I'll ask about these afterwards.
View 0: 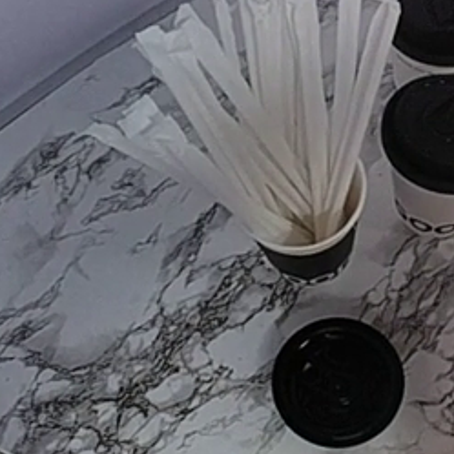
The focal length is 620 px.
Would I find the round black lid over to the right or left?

Right.

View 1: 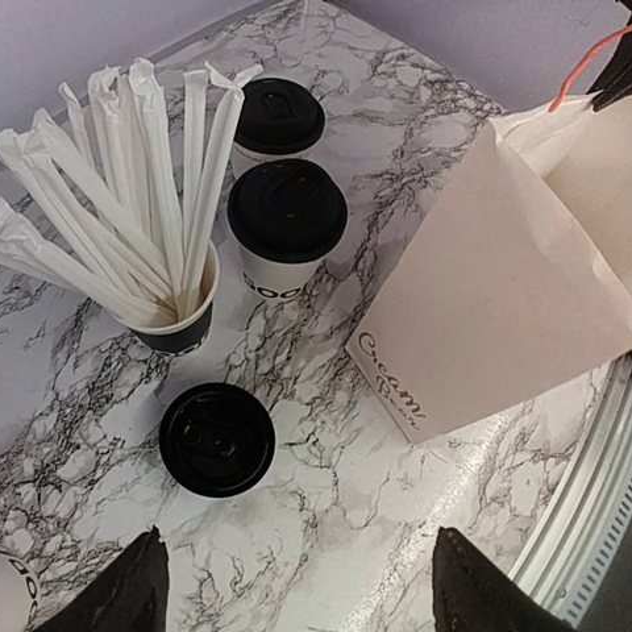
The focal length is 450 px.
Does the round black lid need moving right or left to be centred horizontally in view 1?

Right.

